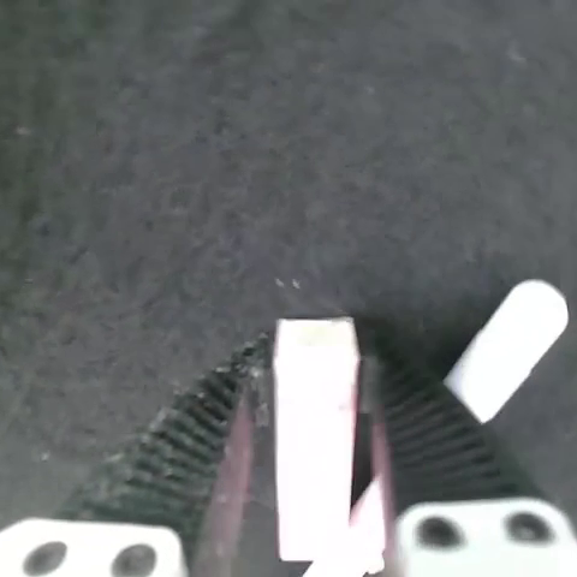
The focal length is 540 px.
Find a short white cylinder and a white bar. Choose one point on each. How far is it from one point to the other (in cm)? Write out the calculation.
Short white cylinder: pixel (509, 346), depth ≈ 11.6 cm
White bar: pixel (315, 444), depth ≈ 12.3 cm
Offset in the image plane ≈ 4.7 cm
Depth offset = 12.3 - 11.6 = 0.7 cm
Total distance = √(offset in the image plane² + depth offset²) = √(4.7² + 0.7²) = 4.8 cm
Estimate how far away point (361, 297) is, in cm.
11.7
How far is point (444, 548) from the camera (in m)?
0.08
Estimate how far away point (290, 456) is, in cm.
12.5
